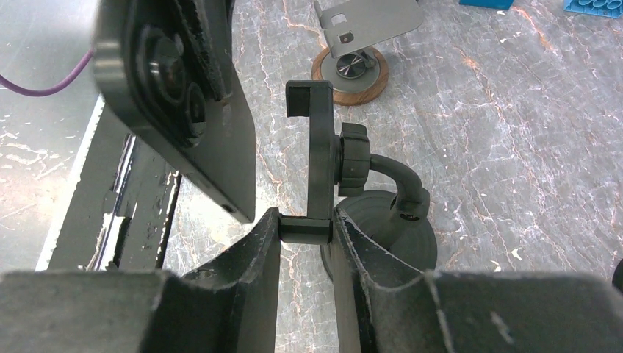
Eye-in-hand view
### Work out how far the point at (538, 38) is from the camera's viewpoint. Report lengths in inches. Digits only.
15.6

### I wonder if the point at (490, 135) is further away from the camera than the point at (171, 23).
yes

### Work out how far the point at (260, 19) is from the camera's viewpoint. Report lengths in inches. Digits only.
17.1

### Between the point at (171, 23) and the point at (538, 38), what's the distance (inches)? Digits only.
18.5

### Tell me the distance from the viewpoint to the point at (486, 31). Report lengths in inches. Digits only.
15.9

